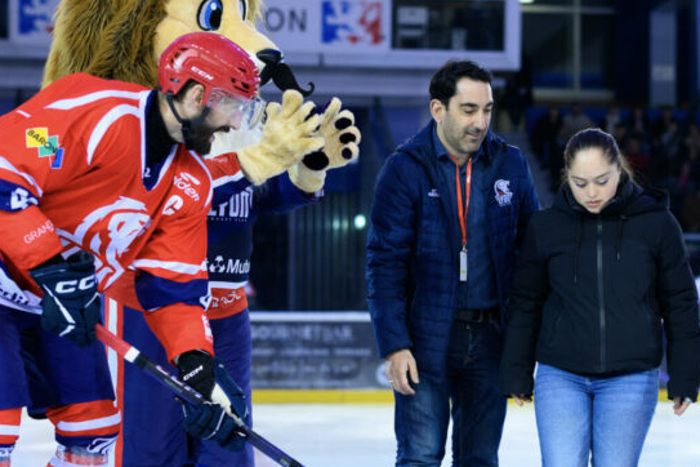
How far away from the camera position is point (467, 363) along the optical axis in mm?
3532

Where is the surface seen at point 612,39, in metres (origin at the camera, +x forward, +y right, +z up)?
(21.16, 4.28, 3.17)

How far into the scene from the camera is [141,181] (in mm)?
3009

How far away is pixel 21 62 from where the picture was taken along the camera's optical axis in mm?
15173

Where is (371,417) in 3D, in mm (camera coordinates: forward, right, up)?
(9335, 157, -1319)

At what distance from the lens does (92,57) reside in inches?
140

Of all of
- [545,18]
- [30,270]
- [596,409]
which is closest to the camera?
[30,270]

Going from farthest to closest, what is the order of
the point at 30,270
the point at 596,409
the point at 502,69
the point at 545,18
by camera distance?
the point at 545,18 → the point at 502,69 → the point at 596,409 → the point at 30,270

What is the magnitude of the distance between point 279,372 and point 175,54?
306 inches

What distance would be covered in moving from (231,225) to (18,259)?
954 millimetres

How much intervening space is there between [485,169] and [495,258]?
0.82ft

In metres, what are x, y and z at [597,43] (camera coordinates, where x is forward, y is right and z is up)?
(21.21, 4.04, 3.11)

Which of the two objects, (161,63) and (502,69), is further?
(502,69)

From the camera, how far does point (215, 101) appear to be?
118 inches

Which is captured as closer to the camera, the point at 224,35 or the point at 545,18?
the point at 224,35

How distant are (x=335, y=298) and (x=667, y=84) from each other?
1021 centimetres

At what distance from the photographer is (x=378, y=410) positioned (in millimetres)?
9940

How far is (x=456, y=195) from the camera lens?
3.58 meters

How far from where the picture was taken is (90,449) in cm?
311

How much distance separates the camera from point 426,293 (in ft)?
11.6

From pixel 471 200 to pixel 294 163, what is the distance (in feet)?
1.64

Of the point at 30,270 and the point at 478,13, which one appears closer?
the point at 30,270

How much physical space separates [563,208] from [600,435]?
0.60 metres
